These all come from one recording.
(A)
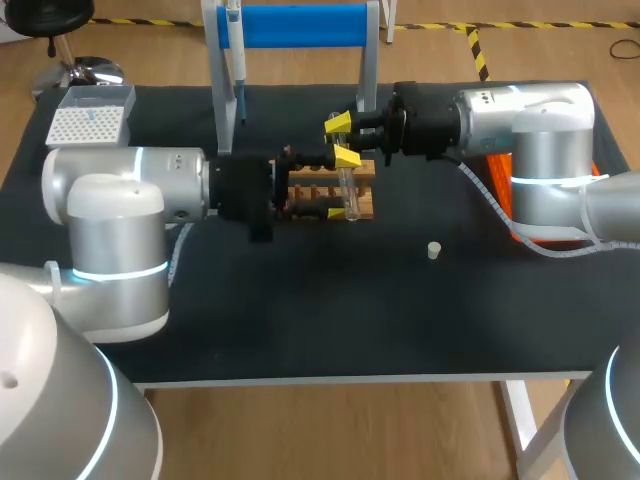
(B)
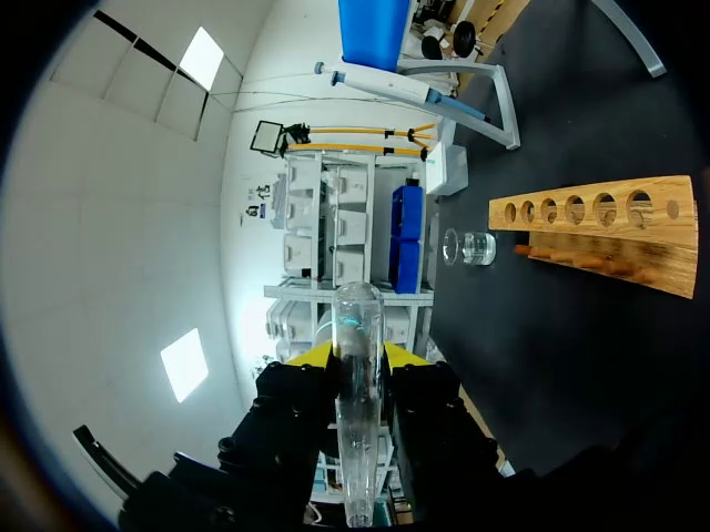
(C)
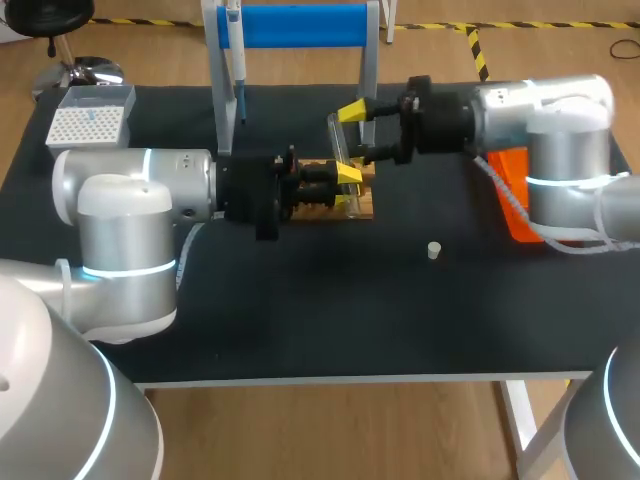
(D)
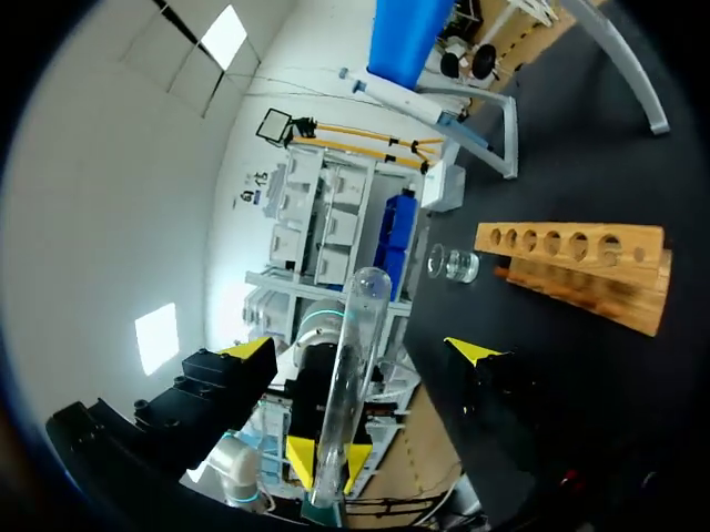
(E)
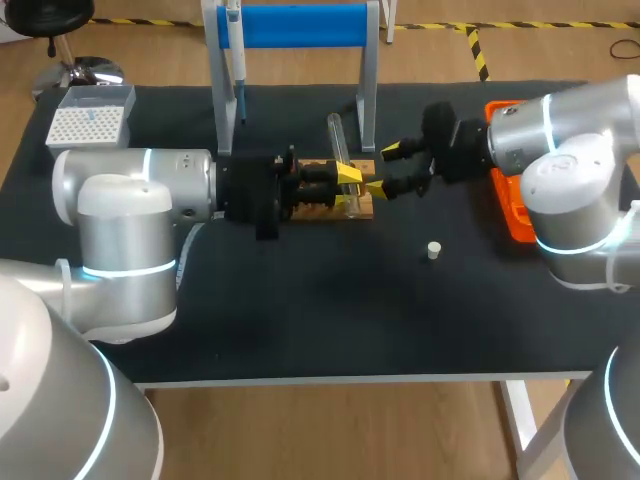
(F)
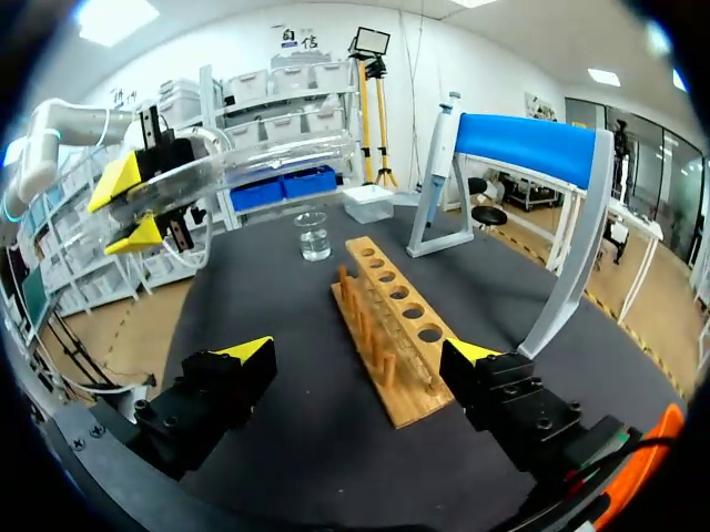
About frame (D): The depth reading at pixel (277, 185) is 227 centimeters.
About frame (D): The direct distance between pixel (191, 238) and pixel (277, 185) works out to 111 centimeters.
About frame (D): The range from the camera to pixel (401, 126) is 222 centimeters.
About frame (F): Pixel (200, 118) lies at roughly 120 centimeters from the camera.
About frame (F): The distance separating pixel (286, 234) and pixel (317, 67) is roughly 159 centimeters.
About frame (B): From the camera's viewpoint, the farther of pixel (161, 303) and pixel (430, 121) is pixel (430, 121).
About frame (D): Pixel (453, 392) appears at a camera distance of 37 centimeters.
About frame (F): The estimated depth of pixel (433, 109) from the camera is 228 centimeters.
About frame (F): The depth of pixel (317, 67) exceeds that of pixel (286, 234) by 74 centimeters.
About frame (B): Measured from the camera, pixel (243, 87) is 213 centimeters away.
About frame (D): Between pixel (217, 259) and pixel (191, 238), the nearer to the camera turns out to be pixel (191, 238).
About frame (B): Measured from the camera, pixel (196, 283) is 198 centimeters away.
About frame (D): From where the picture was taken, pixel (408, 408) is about 213 centimeters away.
